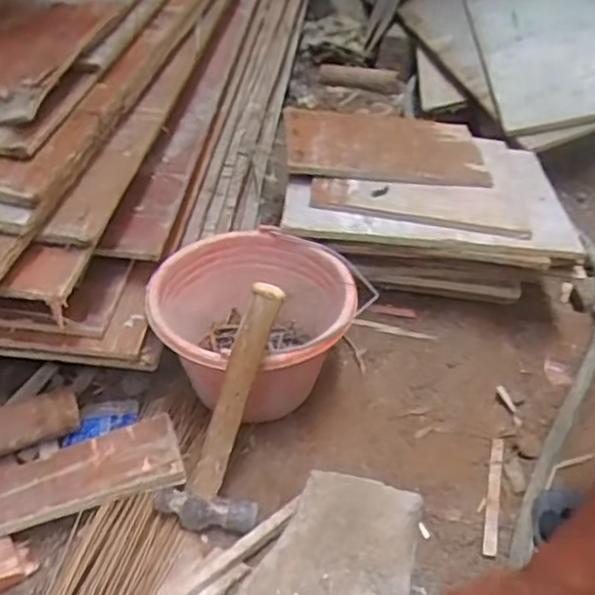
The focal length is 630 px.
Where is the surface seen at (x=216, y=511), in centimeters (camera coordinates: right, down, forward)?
(-9.0, 24.0, 71.0)

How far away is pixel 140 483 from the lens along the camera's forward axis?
2.382ft

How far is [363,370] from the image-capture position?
90.8cm

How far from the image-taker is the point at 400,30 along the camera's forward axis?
5.833ft

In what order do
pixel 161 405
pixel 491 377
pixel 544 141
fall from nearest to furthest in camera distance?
pixel 161 405
pixel 491 377
pixel 544 141

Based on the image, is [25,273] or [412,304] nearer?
[25,273]

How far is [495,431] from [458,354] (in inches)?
5.54

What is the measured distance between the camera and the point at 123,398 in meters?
0.88

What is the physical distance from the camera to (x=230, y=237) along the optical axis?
87.9cm

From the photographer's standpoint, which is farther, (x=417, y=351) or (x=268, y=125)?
(x=268, y=125)

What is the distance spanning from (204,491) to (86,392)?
274 millimetres

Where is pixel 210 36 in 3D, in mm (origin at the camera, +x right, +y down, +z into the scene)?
(-153, -461, 1119)

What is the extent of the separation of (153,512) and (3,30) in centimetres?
57.9

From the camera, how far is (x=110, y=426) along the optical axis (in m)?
0.84

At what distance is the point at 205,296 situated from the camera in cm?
90.4

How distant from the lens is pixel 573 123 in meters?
1.24

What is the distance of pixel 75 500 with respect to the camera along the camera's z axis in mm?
714

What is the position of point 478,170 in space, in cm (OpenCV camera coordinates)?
(28.4, -19.9, 99.3)

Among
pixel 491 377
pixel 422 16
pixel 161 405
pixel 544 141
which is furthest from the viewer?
pixel 422 16

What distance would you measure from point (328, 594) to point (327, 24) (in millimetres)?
1872

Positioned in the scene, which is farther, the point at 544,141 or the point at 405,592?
the point at 544,141

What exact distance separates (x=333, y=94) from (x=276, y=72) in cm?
27.4

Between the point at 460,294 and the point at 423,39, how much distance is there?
3.422 feet
